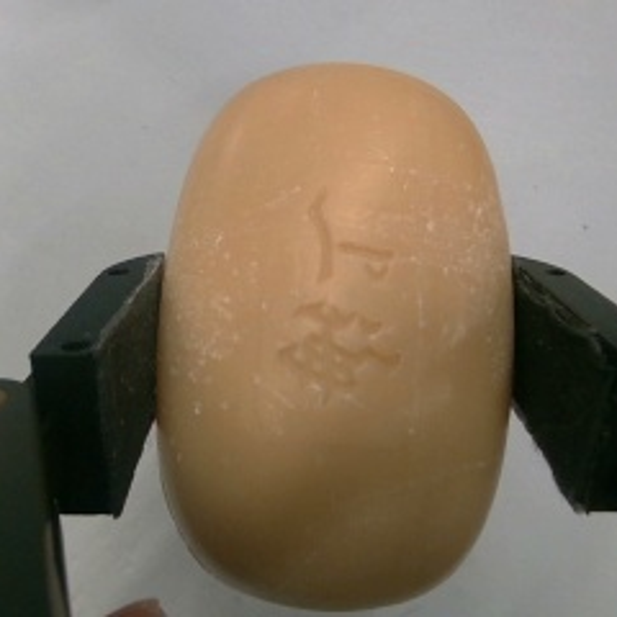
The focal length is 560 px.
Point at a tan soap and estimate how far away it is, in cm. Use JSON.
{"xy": [335, 314], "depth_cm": 8.0}
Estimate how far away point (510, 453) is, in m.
0.165
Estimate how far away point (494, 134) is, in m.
0.184
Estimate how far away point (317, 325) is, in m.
0.080
